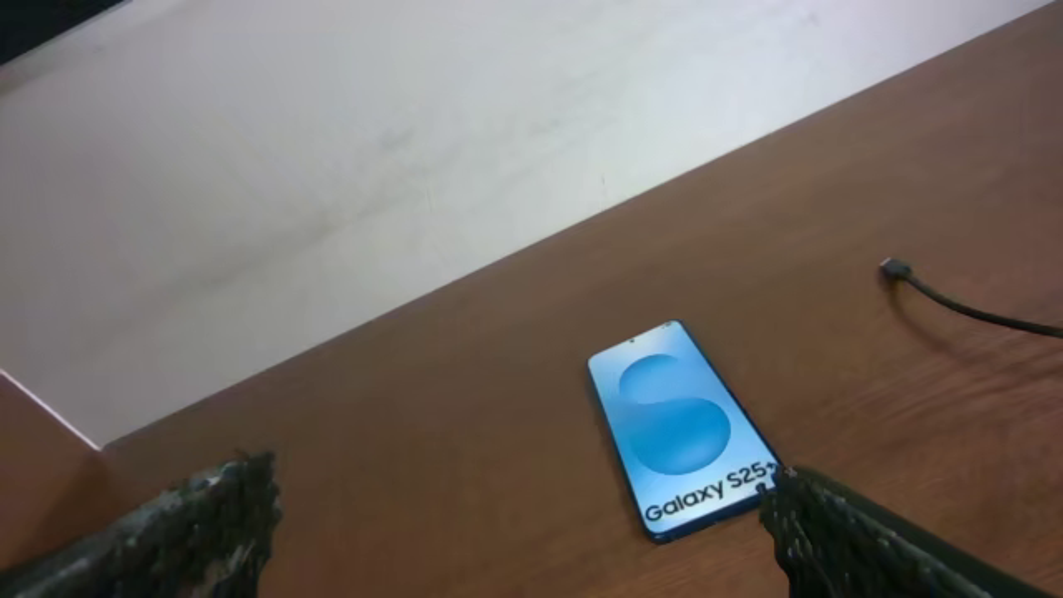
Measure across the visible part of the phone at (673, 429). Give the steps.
Actual size ~ 7.5 cm
Endpoints: (618, 452), (738, 404)
Apparent size = sqrt((738 - 618)**2 + (452 - 404)**2) = 129 px
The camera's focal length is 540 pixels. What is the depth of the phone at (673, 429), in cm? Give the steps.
Depth = focal length * actual size / apparent size = 540 * 7.5 / 129 = 31.4 cm
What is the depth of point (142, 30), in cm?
49.3
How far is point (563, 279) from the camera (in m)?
0.533
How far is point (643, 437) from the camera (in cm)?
32.2
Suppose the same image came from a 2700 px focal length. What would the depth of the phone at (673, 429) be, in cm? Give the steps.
Depth = focal length * actual size / apparent size = 2700 * 7.5 / 129 = 157.0 cm
